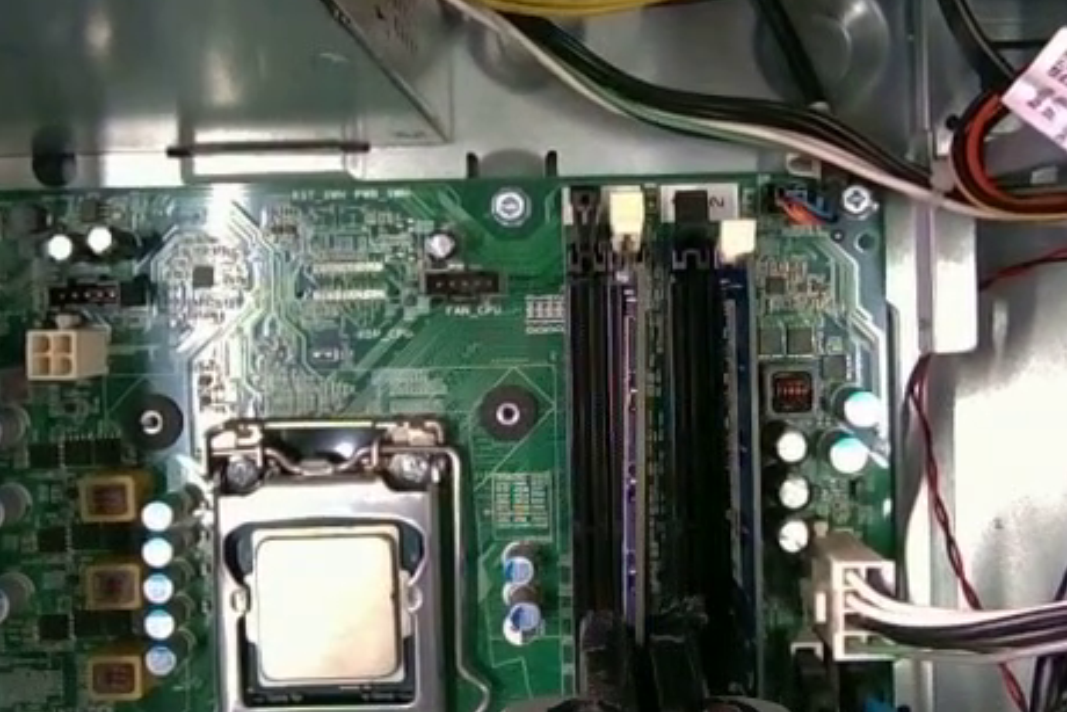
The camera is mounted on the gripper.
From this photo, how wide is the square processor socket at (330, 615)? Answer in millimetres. 31
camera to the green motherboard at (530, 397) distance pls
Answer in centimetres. 19.5
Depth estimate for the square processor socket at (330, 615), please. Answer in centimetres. 18.9
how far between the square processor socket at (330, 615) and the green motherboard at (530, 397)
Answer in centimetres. 6.1
